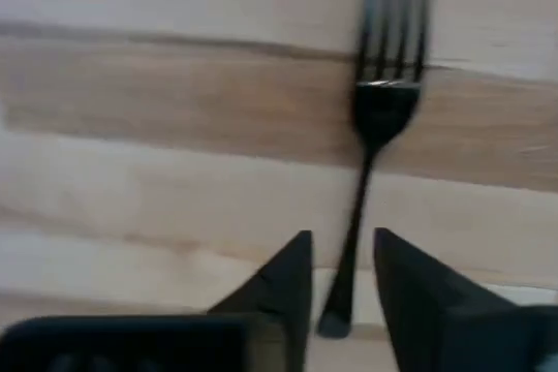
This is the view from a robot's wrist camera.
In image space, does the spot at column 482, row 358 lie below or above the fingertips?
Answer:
below
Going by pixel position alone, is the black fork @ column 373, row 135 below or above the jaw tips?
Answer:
above
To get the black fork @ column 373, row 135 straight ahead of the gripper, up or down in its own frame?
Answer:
up
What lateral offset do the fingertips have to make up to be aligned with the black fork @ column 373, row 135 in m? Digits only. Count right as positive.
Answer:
0.013
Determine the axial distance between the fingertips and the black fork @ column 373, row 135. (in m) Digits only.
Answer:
0.034
